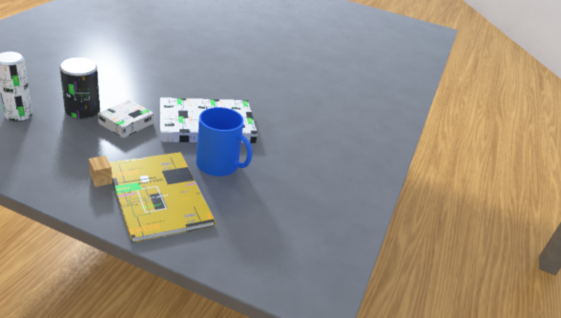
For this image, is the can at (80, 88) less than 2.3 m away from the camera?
yep

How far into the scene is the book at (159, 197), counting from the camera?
0.913 m

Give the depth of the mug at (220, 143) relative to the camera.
0.960 m

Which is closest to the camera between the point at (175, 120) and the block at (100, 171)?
the block at (100, 171)

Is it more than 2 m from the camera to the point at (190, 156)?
nope

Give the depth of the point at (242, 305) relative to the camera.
0.773 m

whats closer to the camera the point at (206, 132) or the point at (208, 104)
the point at (206, 132)

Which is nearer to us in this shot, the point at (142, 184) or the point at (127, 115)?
the point at (142, 184)

